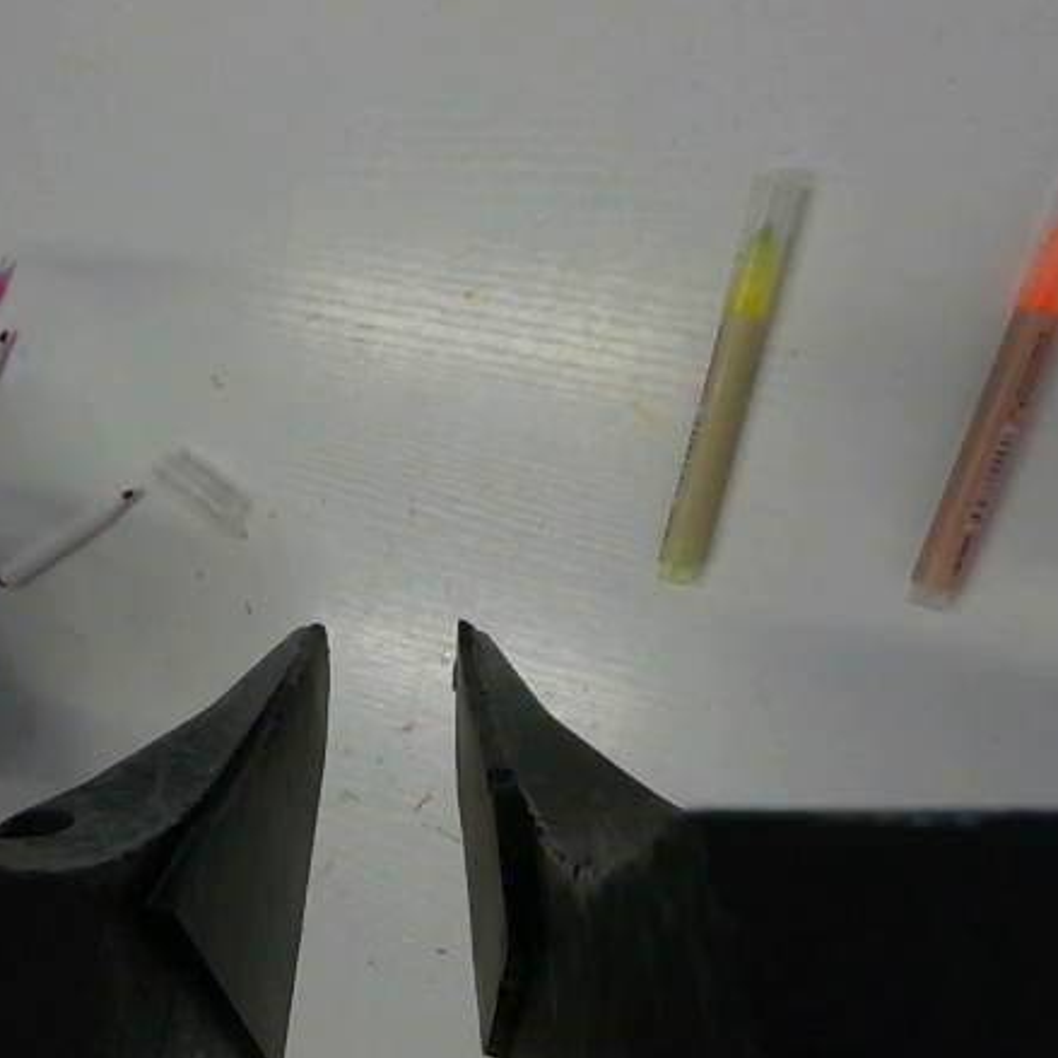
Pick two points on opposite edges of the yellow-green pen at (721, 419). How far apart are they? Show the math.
Real size ≈ 12.3 cm
Edges: (680, 582), (787, 168)
Size in pixels = √((787 - 680)² + (582 - 168)²) = 428 px
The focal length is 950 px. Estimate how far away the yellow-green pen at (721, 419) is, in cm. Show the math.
Depth = focal length × real size / size in pixels = 950 × 12.3 / 428 = 27.3 cm
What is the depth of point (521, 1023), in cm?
6.3
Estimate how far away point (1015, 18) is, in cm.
24.1
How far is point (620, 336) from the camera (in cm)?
29.3
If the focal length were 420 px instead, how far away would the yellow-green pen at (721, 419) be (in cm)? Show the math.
Depth = focal length × real size / size in pixels = 420 × 12.3 / 428 = 12.1 cm
